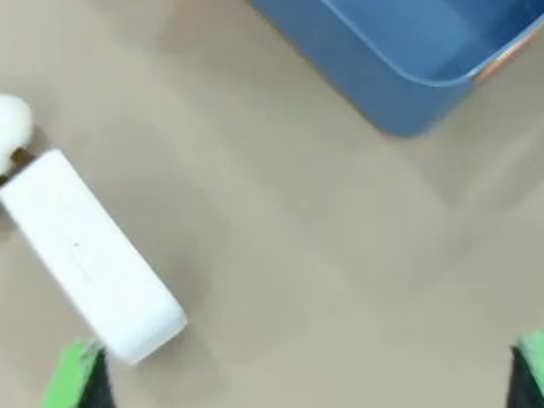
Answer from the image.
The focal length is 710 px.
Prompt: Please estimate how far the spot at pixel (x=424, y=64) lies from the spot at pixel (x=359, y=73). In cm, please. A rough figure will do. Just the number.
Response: 9

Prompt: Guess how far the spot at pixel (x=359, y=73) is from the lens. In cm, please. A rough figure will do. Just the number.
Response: 49

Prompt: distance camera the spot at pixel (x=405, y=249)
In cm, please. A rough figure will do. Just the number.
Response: 50

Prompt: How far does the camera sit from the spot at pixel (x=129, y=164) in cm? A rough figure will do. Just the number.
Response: 51

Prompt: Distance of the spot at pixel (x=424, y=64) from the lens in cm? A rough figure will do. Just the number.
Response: 55

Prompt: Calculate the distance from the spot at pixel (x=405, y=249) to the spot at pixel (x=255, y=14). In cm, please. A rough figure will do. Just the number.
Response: 22

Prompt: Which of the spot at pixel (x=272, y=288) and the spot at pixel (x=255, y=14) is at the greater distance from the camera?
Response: spot at pixel (x=255, y=14)

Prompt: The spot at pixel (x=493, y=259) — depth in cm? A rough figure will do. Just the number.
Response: 50

